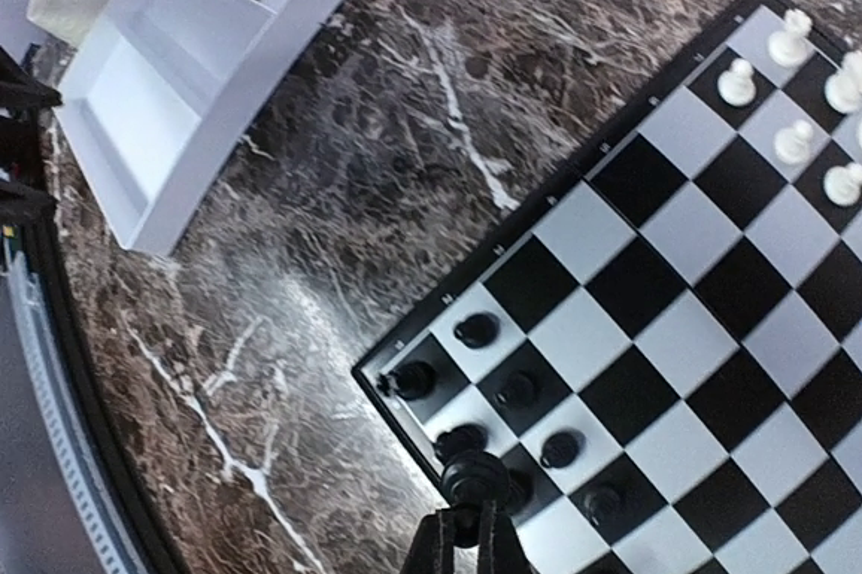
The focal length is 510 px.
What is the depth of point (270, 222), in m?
0.291
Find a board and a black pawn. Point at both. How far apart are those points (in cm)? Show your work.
Board: at (707, 319), depth ≈ 18.9 cm
Black pawn: at (474, 333), depth ≈ 21.2 cm
Offset in the image plane ≈ 9.3 cm
Depth offset = 21.2 - 18.9 = 2.3 cm
Total distance = √(offset in the image plane² + depth offset²) = √(9.3² + 2.3²) = 9.6 cm
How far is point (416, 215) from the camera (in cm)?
25.7
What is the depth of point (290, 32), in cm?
28.2
